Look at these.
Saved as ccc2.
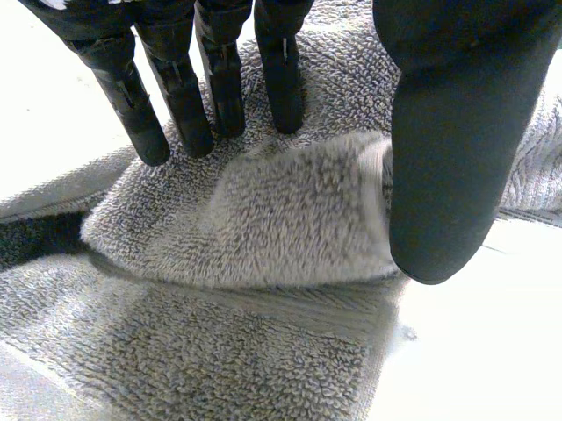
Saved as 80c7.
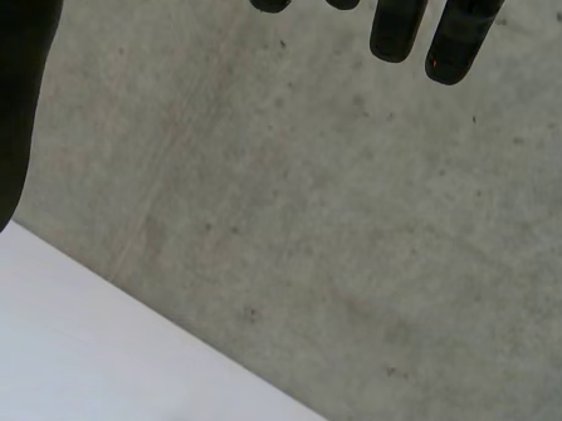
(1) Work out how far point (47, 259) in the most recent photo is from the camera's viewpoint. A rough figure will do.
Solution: The camera is 0.72 m from point (47, 259) in the most recent photo.
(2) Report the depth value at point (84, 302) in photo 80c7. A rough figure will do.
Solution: It's 0.67 m away.
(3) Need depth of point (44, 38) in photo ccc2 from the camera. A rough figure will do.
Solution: 0.56 m, roughly.
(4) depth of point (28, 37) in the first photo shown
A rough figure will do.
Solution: About 0.55 m from the camera.
